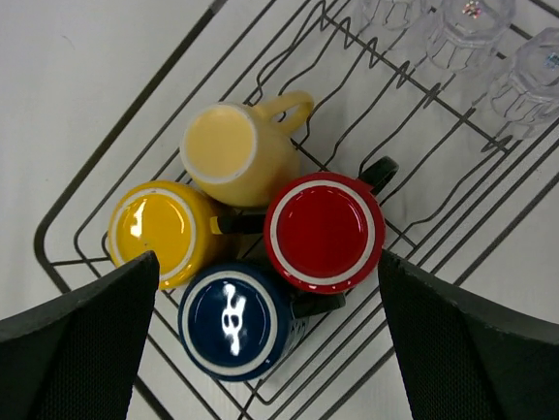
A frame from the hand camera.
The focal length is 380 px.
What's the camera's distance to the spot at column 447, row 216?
33.5 cm

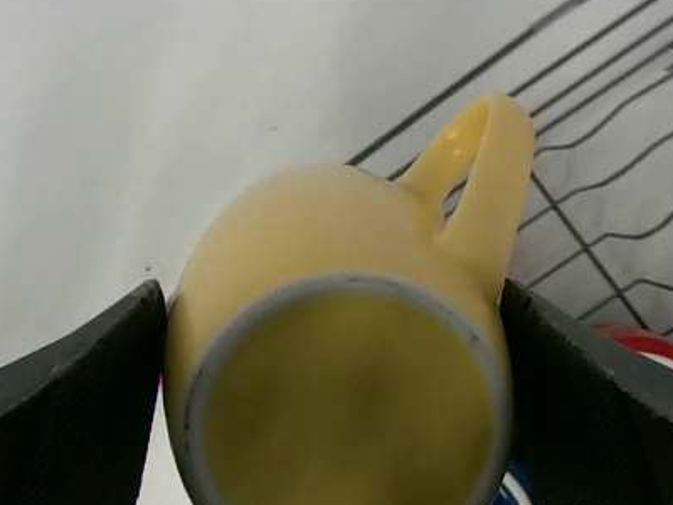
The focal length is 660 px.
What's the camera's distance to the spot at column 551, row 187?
39.7 cm

